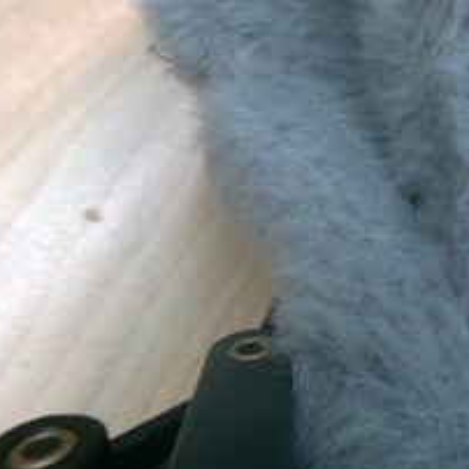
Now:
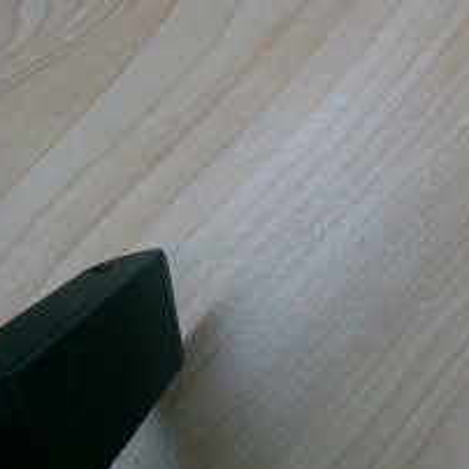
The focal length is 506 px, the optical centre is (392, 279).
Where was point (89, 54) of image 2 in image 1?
out of view
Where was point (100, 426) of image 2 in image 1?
on the gripper
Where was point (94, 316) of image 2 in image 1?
on the gripper
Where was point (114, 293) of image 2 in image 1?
on the gripper
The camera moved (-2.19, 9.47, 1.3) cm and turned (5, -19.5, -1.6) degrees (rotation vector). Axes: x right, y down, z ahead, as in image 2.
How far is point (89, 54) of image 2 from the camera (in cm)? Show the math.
In image 1: out of view, so can't triangulate
Estimated depth ≈ 12.4 cm
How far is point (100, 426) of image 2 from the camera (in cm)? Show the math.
In image 1: it moves with the camera, so can't triangulate
Estimated depth ≈ 6.4 cm
